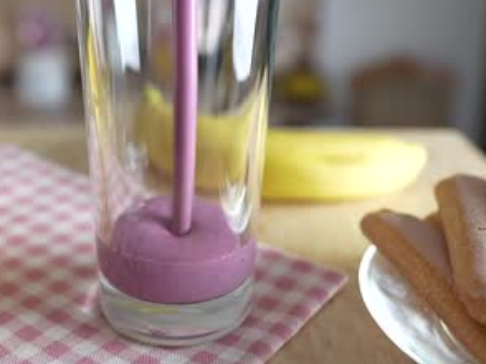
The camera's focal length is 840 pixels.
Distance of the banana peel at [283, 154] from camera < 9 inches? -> No.
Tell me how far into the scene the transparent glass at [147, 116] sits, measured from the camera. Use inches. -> 12.6 inches.
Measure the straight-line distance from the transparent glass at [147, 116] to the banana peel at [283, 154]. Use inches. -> 4.4 inches.
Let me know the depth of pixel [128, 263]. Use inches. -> 11.6 inches.
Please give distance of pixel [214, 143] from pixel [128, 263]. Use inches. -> 2.2 inches.
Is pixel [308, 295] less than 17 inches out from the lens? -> Yes.
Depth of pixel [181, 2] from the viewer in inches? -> 10.8 inches.
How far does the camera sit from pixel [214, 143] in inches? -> 12.4 inches.
